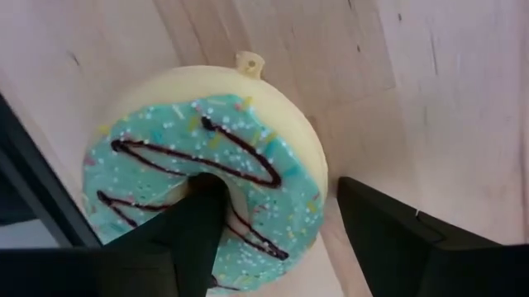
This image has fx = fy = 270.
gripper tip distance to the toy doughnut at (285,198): 3.4 cm
